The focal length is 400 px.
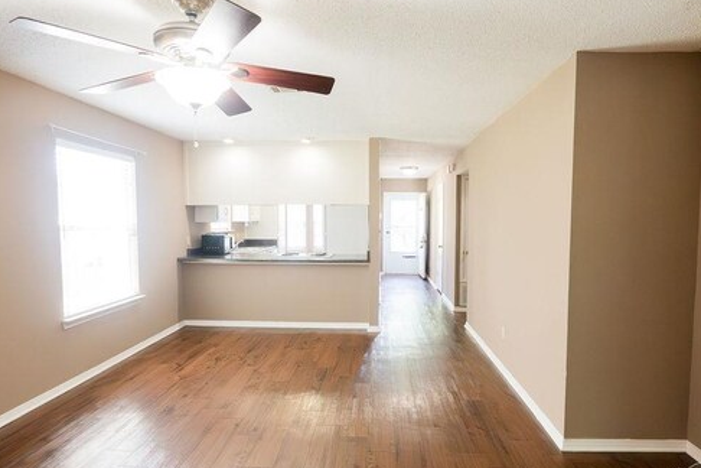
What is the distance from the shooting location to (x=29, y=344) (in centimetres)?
303

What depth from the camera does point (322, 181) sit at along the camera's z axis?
5.25m

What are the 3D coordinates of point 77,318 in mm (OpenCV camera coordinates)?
(-2315, 724, 3467)

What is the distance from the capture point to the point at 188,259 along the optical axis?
17.2 ft

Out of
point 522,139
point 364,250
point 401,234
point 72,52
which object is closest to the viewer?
point 72,52

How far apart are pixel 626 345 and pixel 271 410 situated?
2.43 m

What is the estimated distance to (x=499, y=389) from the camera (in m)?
3.29

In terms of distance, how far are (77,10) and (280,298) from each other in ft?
12.2

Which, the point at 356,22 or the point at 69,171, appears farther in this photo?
the point at 69,171

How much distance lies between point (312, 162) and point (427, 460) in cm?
385

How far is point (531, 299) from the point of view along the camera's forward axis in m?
2.98

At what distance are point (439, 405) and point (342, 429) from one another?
2.69 ft

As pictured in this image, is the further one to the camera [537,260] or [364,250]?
[364,250]

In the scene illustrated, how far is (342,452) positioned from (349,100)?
265 centimetres

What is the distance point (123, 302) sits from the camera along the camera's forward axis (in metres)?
4.10

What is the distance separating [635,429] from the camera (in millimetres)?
2374

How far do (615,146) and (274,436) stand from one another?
2.77 meters

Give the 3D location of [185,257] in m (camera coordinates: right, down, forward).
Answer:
(-2.13, 0.32, 5.26)

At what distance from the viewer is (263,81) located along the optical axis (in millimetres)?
2087

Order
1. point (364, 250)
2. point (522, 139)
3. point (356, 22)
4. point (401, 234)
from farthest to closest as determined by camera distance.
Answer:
point (401, 234)
point (364, 250)
point (522, 139)
point (356, 22)

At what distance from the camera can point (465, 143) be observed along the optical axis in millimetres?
5206

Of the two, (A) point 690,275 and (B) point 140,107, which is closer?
(A) point 690,275

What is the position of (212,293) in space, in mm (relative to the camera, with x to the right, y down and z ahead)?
(-1800, 796, 5310)
